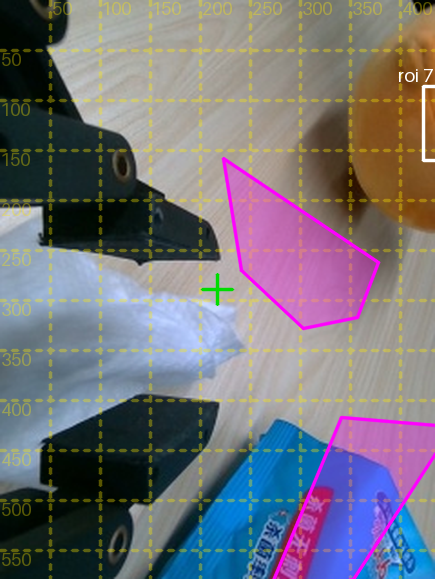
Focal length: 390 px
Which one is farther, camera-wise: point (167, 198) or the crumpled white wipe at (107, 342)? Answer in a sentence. Point (167, 198) lies farther out.
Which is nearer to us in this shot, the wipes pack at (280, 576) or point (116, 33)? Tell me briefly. The wipes pack at (280, 576), by the look of it.
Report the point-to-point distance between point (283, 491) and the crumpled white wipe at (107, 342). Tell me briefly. 9.6 cm
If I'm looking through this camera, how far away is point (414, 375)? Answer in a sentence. That's 30.6 cm.
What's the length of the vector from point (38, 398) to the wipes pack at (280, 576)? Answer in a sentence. I get 9.6 cm.
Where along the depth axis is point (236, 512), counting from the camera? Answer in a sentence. The camera is 14.9 cm from point (236, 512).
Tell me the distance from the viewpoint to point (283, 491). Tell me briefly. Looks like 15.2 cm.
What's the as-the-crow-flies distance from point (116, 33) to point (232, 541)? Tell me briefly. About 23.3 cm.
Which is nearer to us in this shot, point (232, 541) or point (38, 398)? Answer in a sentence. The closer one is point (38, 398).
